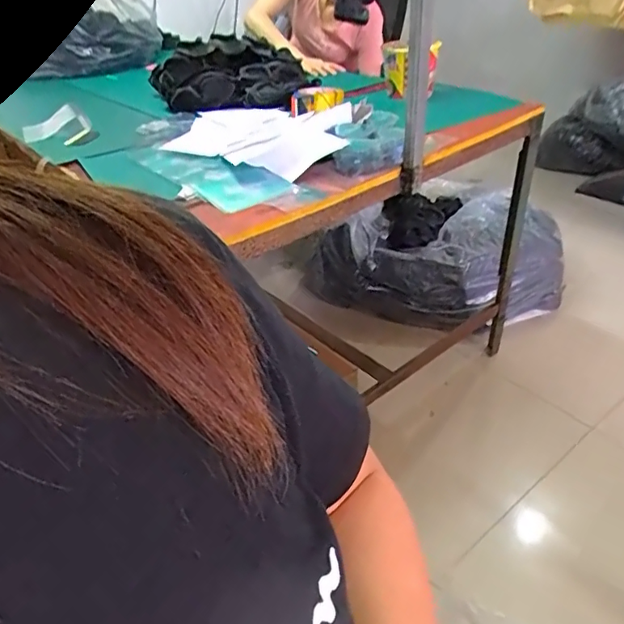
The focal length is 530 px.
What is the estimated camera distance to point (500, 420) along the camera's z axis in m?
1.568

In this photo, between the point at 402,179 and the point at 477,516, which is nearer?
the point at 402,179

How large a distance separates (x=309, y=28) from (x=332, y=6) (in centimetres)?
13.9

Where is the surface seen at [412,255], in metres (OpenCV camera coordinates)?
(0.342, -0.191, 1.787)

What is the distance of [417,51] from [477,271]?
1.113 m

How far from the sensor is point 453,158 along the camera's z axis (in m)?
1.077

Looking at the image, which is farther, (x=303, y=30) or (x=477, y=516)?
(x=303, y=30)

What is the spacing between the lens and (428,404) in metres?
1.527

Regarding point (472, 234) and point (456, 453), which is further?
point (472, 234)

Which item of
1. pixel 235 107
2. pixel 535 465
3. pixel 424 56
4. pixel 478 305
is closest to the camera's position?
pixel 424 56

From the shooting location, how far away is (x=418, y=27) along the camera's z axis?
0.794 meters

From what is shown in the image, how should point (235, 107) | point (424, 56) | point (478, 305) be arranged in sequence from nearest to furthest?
point (424, 56), point (235, 107), point (478, 305)

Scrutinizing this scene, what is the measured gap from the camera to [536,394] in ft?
5.353

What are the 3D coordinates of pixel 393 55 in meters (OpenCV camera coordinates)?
(0.191, -0.605, 1.239)

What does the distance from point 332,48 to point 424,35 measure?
1211 millimetres

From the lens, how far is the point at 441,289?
179.0 centimetres

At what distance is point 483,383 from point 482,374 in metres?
0.028

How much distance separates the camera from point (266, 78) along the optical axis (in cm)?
136.3

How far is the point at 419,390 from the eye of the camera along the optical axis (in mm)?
1559

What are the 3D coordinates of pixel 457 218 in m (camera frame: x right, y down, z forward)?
(0.535, -0.344, 1.937)

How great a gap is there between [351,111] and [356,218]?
2.866ft

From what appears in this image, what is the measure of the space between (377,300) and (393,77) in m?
0.788

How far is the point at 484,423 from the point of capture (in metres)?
1.578
